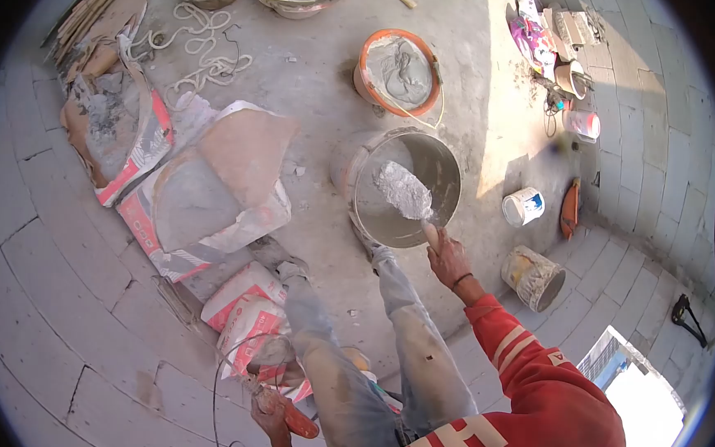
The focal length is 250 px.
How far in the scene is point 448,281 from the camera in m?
0.500

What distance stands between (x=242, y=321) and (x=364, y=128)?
80.1 cm

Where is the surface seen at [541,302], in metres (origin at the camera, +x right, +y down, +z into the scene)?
(1.193, 0.491, 1.245)

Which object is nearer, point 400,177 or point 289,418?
point 289,418

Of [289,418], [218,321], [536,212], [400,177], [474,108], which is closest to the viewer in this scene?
[289,418]

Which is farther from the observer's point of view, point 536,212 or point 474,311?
point 536,212

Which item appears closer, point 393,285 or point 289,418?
point 289,418

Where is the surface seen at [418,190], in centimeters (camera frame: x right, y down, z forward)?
(14.8, -8.0, 59.3)

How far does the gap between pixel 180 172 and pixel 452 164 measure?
0.805 m

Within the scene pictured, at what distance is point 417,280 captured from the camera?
48.56 inches

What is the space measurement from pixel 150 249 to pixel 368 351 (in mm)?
1235

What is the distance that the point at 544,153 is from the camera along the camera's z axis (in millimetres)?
1196

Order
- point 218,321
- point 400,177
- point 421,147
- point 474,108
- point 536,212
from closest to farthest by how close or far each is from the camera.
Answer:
point 400,177 < point 421,147 < point 218,321 < point 474,108 < point 536,212

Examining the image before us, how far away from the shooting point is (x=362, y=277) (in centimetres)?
111.6

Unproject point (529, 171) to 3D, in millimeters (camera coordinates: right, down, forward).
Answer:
(1030, -320, 1230)

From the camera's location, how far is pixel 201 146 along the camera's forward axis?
612 millimetres

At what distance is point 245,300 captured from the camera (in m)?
0.820

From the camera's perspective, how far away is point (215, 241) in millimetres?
745

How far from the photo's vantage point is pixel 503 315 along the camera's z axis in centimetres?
40.4

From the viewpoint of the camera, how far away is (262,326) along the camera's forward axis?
80.3 cm

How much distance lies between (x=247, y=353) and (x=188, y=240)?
0.447m

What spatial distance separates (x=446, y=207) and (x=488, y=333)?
38.5 centimetres

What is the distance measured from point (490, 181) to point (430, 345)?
3.069 ft
